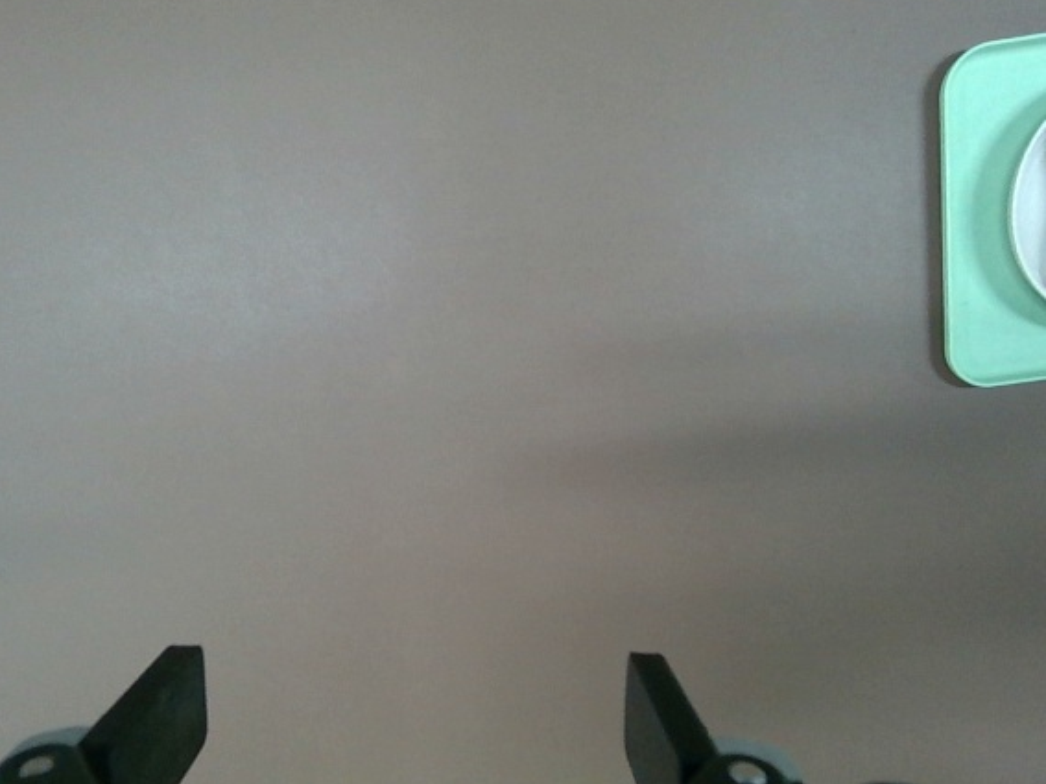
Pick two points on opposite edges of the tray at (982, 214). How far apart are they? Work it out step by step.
Real size ≈ 26.5 cm
Edge pixels: (993, 41), (993, 384)
Apparent size = 384 - 41 = 343 px
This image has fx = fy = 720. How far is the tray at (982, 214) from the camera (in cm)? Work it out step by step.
Depth = focal length * real size / apparent size = 720 * 26.5 / 343 = 55.6 cm
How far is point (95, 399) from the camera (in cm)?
59.0
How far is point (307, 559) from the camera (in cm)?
61.1
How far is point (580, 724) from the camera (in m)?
0.632
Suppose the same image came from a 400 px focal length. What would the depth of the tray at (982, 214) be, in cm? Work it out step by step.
Depth = focal length * real size / apparent size = 400 * 26.5 / 343 = 30.9 cm
